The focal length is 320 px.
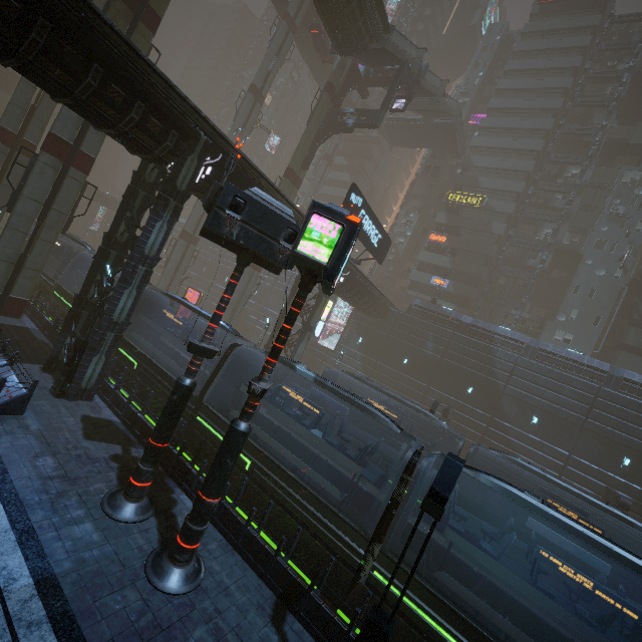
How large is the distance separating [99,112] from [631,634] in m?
20.0

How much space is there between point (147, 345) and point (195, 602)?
11.6 meters

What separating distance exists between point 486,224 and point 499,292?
9.18m

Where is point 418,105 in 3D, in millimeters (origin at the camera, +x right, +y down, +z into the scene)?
(11521, -25346, 37812)

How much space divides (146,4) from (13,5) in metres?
14.0

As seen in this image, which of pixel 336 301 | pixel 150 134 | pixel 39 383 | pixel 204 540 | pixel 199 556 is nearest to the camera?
pixel 199 556

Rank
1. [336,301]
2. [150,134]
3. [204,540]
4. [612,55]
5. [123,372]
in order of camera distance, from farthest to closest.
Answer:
[612,55]
[336,301]
[123,372]
[150,134]
[204,540]

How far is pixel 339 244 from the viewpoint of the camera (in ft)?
22.1

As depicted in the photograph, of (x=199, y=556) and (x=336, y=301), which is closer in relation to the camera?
(x=199, y=556)

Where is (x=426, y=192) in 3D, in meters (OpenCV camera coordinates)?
(16.21, -19.74, 49.16)

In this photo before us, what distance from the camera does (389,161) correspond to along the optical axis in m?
61.9

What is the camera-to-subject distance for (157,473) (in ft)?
36.0

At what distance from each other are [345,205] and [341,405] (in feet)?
36.6

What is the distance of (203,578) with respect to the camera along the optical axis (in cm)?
794

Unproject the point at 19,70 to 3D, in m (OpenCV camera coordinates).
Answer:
(-9.18, -7.62, 9.77)

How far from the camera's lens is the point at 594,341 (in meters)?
36.7

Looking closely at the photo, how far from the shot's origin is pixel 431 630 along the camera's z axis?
787 centimetres

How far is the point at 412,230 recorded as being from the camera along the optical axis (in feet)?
160

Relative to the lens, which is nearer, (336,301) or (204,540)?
(204,540)

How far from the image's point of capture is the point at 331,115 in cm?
3069

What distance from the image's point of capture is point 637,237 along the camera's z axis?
37.0 metres

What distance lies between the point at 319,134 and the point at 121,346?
84.7ft

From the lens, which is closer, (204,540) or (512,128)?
(204,540)
